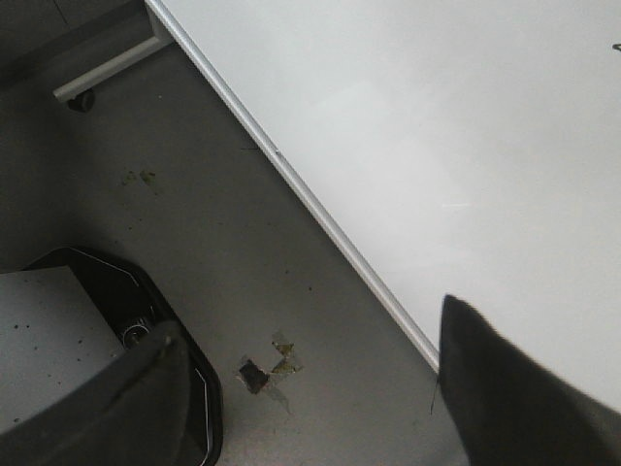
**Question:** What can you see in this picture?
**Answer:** A large white panel with a metal edge stands over a stained grey floor, with a grey and black object at the lower left and two blurry dark gripper fingers at the bottom.

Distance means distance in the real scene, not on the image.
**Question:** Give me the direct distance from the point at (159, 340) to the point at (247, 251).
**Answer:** 1.058m

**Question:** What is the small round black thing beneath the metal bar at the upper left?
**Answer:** A caster wheel.

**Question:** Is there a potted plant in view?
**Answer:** No, there isn't.

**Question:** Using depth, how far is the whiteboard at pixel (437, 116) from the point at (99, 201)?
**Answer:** 0.985m

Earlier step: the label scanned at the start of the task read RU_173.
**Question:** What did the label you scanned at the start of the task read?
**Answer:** RU_173

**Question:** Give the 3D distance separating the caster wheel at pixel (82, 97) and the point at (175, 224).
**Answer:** 0.404m

